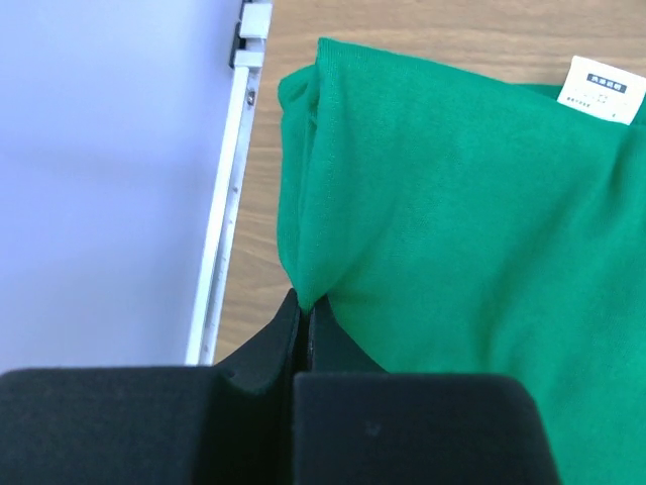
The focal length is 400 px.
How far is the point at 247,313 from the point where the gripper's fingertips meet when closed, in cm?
8.8

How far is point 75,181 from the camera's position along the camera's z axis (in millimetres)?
192

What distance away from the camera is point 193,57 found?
0.244m

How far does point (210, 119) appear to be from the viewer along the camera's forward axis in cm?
24.9

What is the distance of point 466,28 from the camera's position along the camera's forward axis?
0.185m

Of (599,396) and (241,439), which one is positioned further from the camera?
(599,396)

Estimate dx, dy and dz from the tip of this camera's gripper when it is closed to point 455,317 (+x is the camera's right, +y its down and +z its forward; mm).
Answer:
(64, 13, 26)

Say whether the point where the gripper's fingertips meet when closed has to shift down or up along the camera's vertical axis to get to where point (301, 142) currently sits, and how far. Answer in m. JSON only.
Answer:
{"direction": "up", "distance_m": 0.058}

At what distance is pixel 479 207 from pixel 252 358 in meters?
0.124

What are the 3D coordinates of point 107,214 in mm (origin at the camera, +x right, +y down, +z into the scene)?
(-118, -18, 213)

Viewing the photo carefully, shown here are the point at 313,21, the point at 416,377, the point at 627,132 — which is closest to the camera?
the point at 416,377

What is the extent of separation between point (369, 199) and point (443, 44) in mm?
90

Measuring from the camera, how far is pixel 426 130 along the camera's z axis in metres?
0.164

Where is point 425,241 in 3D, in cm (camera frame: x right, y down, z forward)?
(4.3, -0.2, 17.0)

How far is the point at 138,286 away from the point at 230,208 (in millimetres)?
75

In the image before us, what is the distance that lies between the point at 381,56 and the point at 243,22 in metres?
0.123

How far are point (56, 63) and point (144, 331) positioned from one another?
0.155m

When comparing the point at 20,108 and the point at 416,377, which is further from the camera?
the point at 20,108

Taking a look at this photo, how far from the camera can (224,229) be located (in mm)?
240

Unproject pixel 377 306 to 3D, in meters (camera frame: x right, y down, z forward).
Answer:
(0.022, 0.025, 0.170)

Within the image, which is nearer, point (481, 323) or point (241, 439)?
point (241, 439)

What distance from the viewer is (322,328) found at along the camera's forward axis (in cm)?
10.2

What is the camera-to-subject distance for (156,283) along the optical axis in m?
0.251

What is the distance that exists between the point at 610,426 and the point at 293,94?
18.4 centimetres

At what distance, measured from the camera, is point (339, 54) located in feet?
0.502

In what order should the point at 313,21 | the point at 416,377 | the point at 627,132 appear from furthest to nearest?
the point at 313,21 → the point at 627,132 → the point at 416,377

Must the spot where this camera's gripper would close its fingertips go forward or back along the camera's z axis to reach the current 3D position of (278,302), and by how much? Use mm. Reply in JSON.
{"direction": "forward", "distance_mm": 71}
